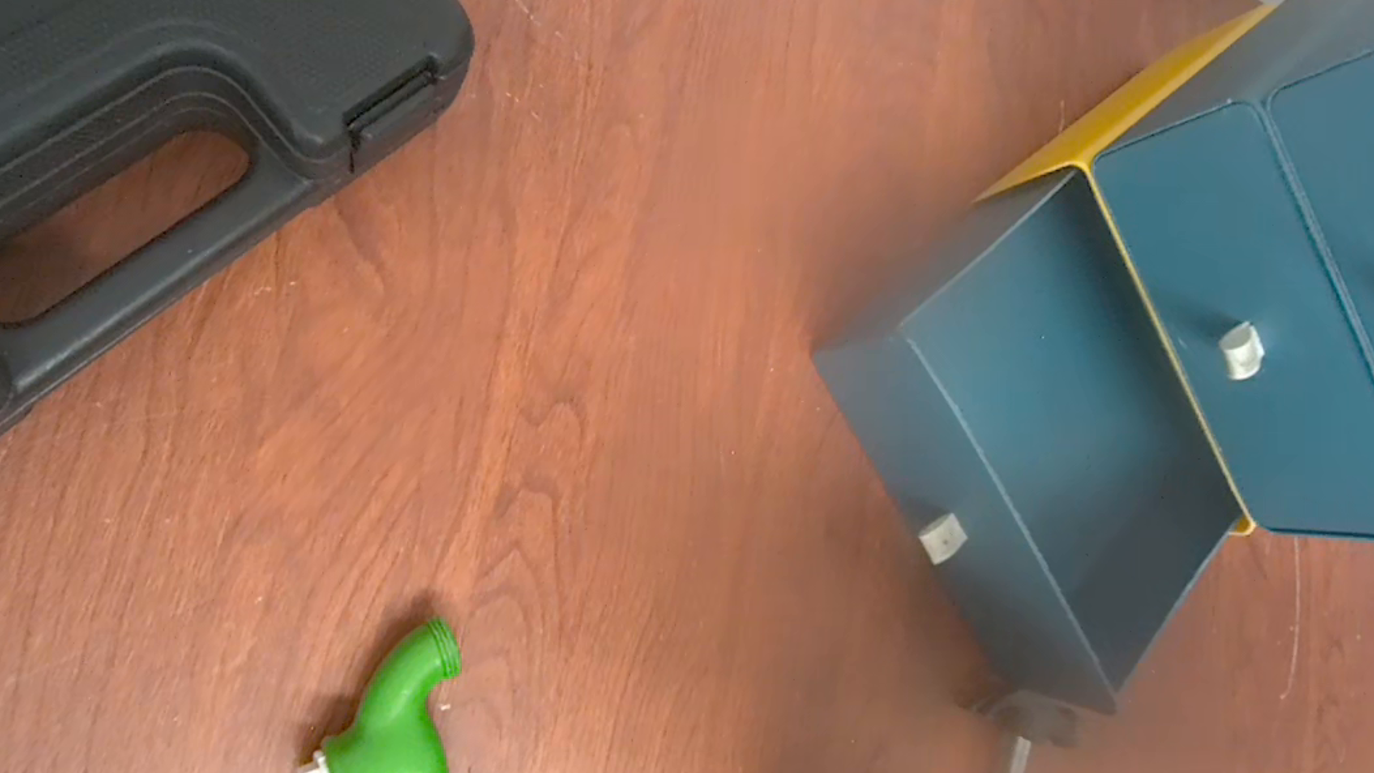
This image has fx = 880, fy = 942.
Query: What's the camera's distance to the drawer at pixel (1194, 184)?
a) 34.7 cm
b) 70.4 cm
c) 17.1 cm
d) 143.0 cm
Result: a)
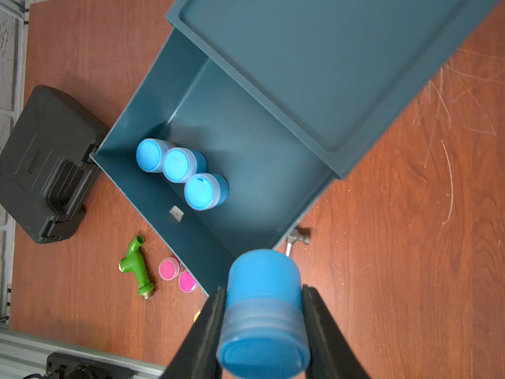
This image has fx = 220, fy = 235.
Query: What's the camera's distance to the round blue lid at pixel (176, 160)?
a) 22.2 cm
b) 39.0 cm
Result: a)
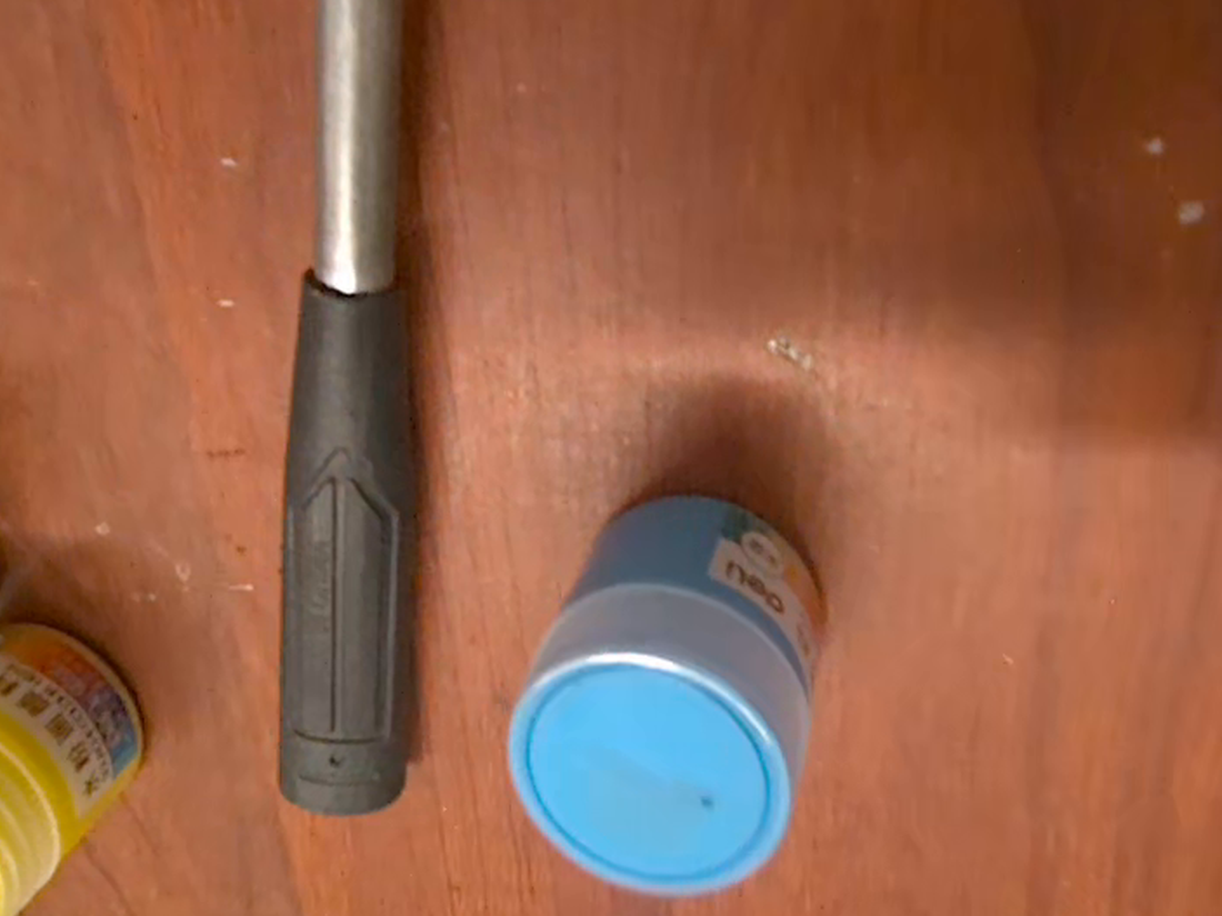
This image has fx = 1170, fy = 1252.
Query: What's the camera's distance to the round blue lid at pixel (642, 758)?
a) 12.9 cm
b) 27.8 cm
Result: a)
